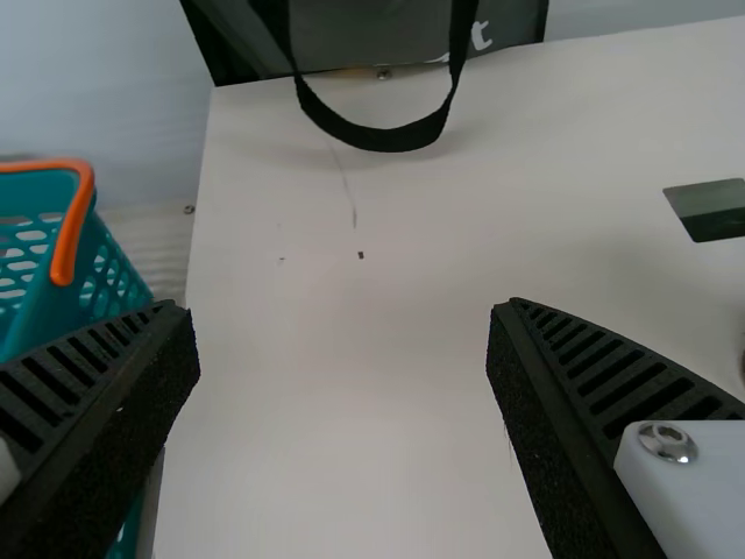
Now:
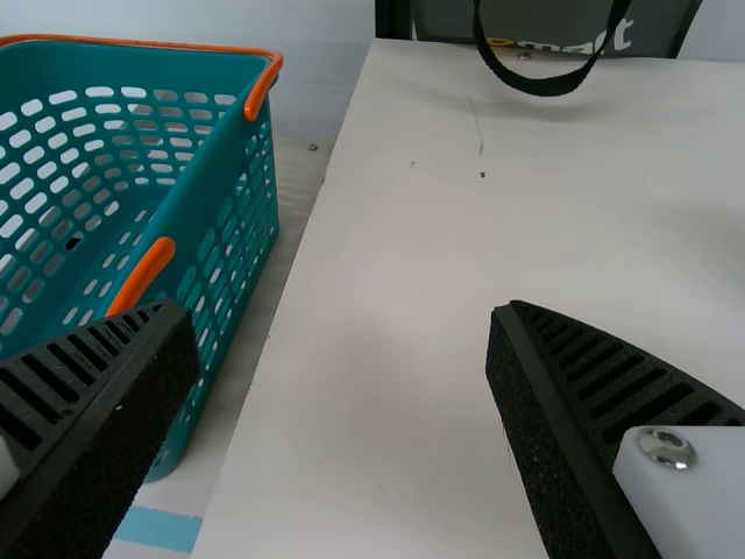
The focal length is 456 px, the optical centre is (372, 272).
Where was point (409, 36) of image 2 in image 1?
[254, 75]
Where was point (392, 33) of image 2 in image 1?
[233, 76]
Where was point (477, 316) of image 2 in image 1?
[385, 457]
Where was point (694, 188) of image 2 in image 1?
[588, 213]
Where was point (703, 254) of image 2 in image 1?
[609, 301]
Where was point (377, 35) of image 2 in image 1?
[216, 83]
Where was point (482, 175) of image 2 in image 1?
[361, 256]
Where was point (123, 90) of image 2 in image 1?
out of view
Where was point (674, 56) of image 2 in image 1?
[541, 38]
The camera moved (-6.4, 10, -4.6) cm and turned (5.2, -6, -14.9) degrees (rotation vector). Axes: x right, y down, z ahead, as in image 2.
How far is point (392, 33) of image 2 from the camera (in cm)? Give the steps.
Match in image 1: (233, 76)
Lens distortion: small
Corrected for the turn = (233, 76) rotated by (-5.2, 6, 14.9) degrees = (334, 105)
Disparity in y = 105 - 33 = 72 px
Pixels from centre = 105 - 272 = -167 px
Depth = (focal length · move down - pixels from centre · move ahead) / disparity = (456 · 10 - (-167) · (-4.6)) / 72 = (4560 - 768.2) / 72 = 3791.8 / 72 = 52.7 cm
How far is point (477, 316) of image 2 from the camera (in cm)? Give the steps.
Match in image 1: (385, 457)
Lens distortion: small
Corrected for the turn = (385, 457) rotated by (-5.2, 6, 14.9) degrees = (378, 511)
Disparity in y = 511 - 316 = 195 px
Pixels from centre = 511 - 272 = 239 px
Depth = (focal length · move down - pixels from centre · move ahead) / disparity = (456 · 10 - 239 · (-4.6)) / 195 = (4560 - (-1099.4)) / 195 = 5659.4 / 195 = 29.0 cm
